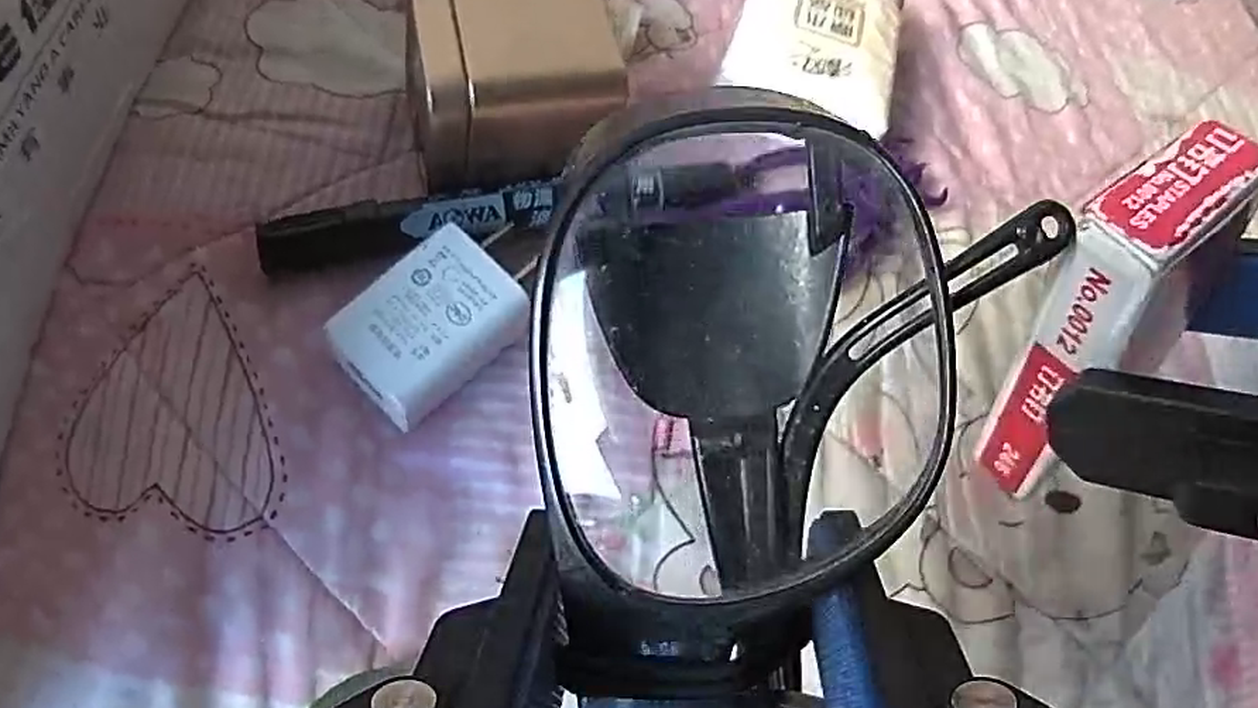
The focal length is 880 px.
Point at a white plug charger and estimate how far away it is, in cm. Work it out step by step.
Position in the image: (425, 329)
Endpoints: (386, 272), (472, 376)
Size in the image = sqrt((472 - 386)^2 + (376 - 272)^2) = 135 px
Physical size: about 3.3 cm
Distance = focal length * physical size / size in the image = 880 * 3.3 / 135 = 21.5 cm
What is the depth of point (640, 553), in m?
0.101
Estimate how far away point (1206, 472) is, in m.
0.101
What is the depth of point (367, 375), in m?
0.191
